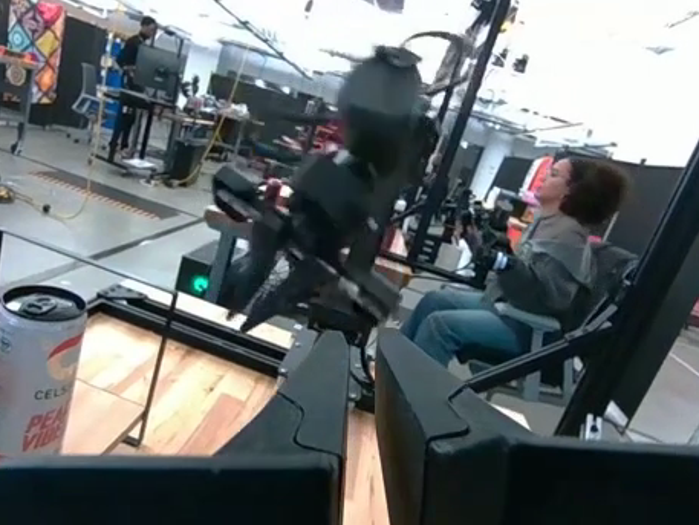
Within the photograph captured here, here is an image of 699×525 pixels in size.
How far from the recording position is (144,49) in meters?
5.080

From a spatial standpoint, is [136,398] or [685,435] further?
[685,435]

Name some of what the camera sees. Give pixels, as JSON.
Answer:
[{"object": "seated person", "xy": [546, 253]}]

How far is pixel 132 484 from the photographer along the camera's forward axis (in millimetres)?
34

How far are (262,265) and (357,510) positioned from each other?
0.312 m

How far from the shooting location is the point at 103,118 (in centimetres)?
532.9

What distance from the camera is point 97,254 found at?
10.567 feet

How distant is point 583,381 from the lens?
715 millimetres

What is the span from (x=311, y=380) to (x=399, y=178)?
36.7 centimetres

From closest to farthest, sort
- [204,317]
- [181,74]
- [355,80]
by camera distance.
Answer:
[355,80]
[204,317]
[181,74]

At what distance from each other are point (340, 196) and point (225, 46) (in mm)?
5363

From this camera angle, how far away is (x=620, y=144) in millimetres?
4787

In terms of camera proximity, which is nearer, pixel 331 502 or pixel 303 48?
pixel 331 502

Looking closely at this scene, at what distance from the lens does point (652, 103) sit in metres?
4.644

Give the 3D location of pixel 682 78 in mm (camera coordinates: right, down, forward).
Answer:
(2851, -1577, 4524)

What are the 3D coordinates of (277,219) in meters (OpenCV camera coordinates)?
(-0.059, -0.035, 0.398)

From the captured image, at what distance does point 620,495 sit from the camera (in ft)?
0.123

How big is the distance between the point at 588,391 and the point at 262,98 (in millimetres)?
5022
